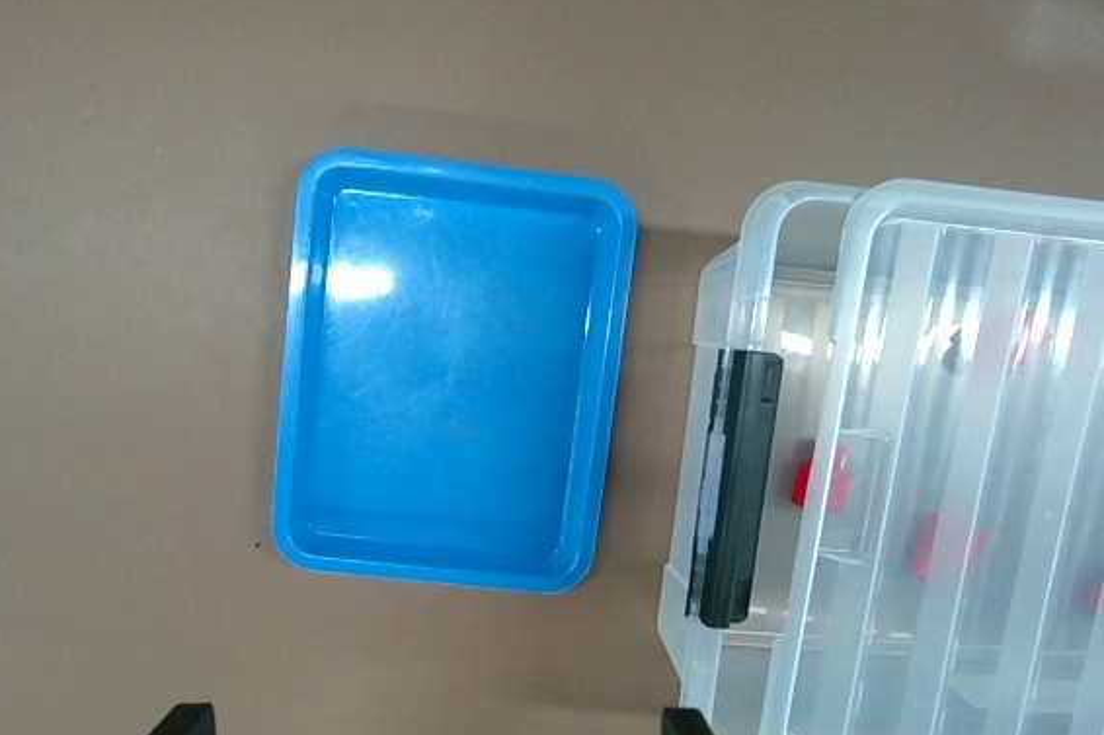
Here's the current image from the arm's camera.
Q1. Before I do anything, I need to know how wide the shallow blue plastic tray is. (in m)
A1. 0.268 metres

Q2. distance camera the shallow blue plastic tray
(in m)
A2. 0.623 metres

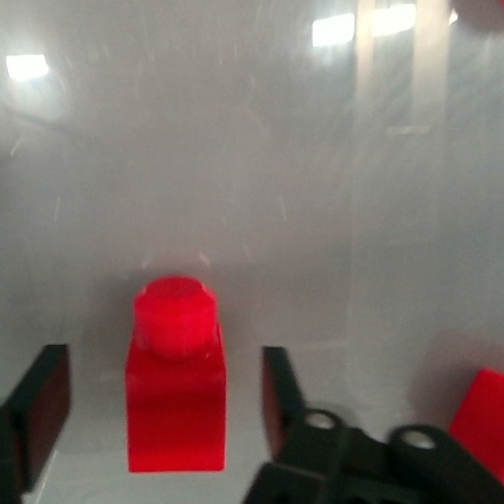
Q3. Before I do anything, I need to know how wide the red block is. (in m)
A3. 0.030 metres

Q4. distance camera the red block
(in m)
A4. 0.154 metres

